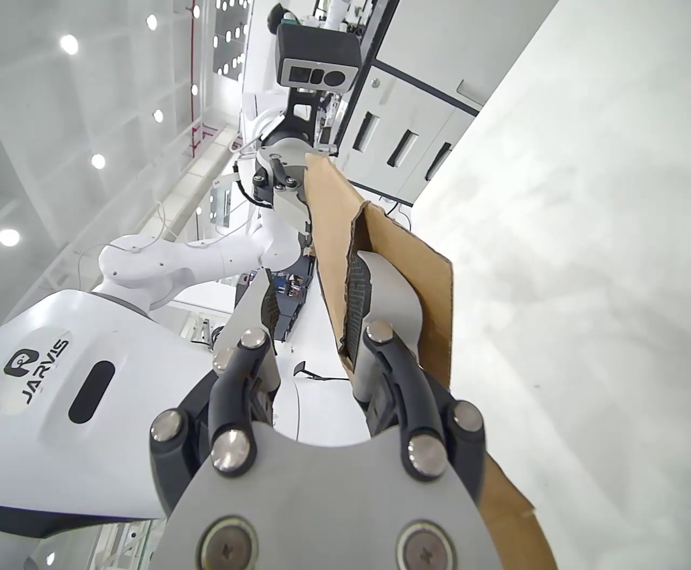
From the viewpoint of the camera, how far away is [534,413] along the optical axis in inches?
10.54

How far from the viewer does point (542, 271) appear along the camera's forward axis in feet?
0.996

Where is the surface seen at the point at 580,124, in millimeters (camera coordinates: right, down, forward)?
(306, -190, 295)

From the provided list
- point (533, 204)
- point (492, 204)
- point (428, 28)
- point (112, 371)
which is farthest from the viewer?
point (428, 28)

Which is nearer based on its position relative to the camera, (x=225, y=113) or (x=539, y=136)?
(x=539, y=136)

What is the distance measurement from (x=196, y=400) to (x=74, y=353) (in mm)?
326

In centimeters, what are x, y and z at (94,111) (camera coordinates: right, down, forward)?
(-322.3, -220.7, 322.5)

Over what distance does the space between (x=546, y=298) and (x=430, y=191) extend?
15.42 inches

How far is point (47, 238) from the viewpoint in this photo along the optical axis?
3.047 metres

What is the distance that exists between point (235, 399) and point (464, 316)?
0.413m

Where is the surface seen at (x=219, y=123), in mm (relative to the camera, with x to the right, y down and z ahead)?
(-2736, -3581, 5971)

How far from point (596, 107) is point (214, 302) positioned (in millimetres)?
5320

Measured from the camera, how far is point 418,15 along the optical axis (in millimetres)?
546

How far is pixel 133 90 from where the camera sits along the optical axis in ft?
12.209

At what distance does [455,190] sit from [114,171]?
16.777 ft

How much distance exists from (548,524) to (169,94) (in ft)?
21.064

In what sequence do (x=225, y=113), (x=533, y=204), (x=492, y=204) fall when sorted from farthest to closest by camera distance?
(x=225, y=113), (x=492, y=204), (x=533, y=204)

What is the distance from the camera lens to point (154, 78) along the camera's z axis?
13.289ft

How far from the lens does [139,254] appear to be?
0.442 meters

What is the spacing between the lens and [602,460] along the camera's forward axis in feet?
0.648

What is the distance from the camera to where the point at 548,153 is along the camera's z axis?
33.1 centimetres

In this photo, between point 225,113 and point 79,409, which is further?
point 225,113

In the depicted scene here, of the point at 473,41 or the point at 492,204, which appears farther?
the point at 473,41
